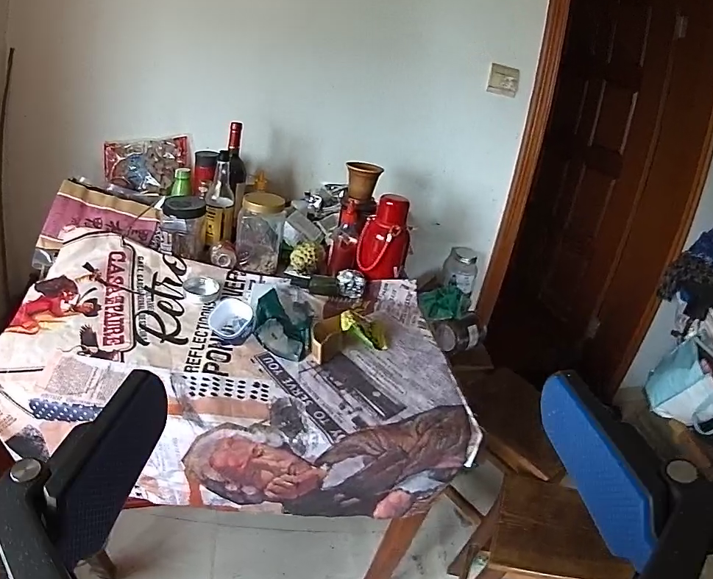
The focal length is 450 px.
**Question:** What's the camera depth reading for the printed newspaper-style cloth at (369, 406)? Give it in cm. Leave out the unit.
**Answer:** 62.5

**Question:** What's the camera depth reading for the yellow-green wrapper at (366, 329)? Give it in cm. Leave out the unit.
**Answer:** 75.6

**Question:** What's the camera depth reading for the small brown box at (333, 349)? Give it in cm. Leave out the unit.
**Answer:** 71.2

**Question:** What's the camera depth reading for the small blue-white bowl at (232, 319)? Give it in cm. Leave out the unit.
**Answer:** 69.7

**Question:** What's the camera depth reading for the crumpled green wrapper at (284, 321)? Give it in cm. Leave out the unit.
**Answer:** 69.8

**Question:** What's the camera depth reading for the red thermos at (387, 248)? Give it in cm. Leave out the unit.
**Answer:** 88.2

